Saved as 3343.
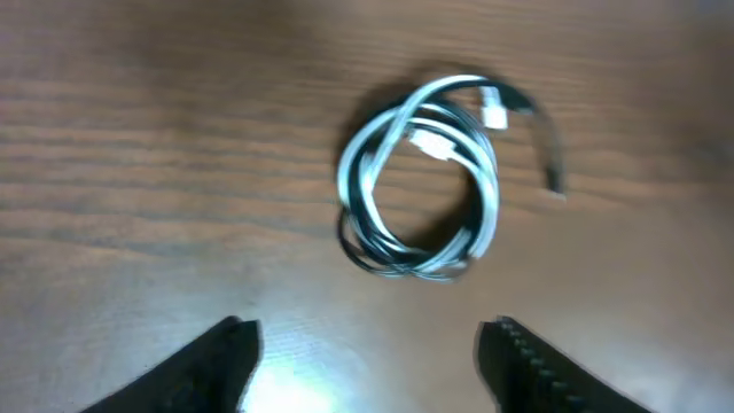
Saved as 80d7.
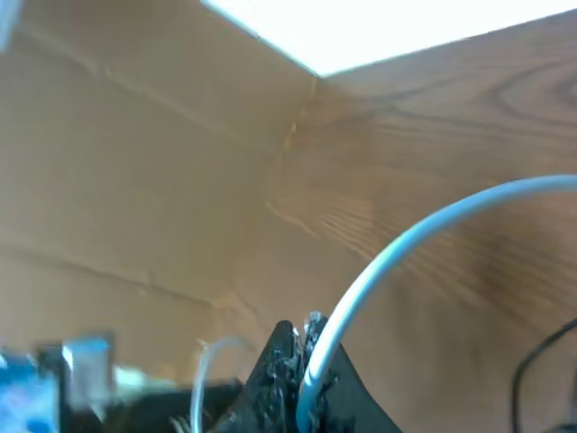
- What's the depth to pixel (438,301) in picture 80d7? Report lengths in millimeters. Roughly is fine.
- About 437 mm.
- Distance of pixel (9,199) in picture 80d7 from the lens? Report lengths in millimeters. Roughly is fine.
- Approximately 736 mm.
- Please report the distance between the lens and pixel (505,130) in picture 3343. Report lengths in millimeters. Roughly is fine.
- It's roughly 283 mm from the lens.
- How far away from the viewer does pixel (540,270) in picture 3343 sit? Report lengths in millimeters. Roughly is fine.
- 300 mm or so.
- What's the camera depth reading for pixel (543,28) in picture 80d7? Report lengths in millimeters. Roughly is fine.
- Maybe 447 mm.
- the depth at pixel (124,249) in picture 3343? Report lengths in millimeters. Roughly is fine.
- 197 mm from the camera.
